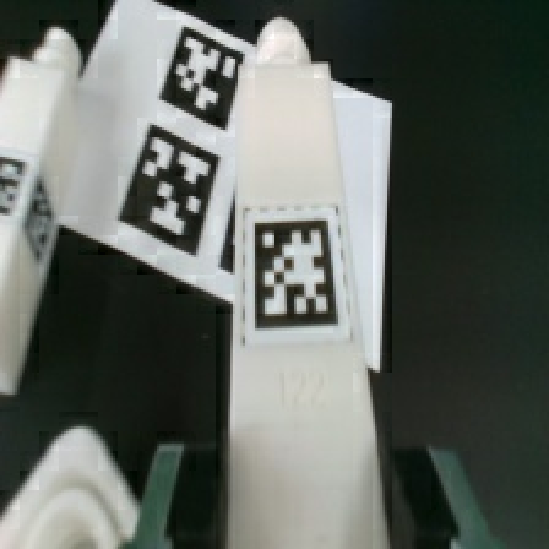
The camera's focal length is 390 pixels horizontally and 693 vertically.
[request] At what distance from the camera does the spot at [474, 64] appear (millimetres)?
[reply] Estimated at 323mm.
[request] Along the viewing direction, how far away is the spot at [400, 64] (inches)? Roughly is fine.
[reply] Somewhere near 12in.
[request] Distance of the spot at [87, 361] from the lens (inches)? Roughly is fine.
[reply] Roughly 8in.
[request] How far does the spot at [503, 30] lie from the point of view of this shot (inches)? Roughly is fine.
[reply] Depth: 14in.
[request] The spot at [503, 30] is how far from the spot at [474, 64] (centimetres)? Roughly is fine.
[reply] 5cm or so.
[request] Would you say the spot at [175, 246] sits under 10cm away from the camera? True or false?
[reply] false
